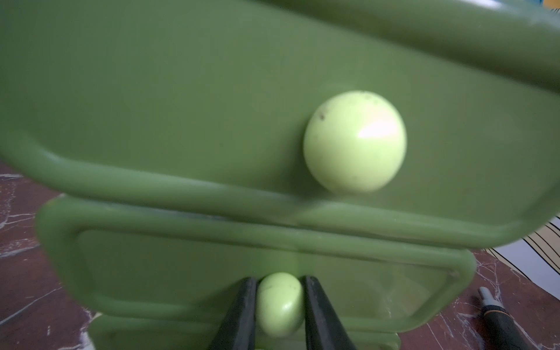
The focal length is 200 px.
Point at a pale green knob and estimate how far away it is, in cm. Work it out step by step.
Pixel: (354, 141)
Endpoints: (303, 142), (406, 142)
Apparent span = 406 - 303 = 103 px
Real span: about 2.8 cm
Depth = focal length * real span / apparent span = 200 * 2.8 / 103 = 5.4 cm
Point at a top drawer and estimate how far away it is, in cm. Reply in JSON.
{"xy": [158, 102], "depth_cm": 5.7}
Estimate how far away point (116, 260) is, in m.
0.082
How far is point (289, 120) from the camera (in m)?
0.060
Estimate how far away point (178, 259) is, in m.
0.084
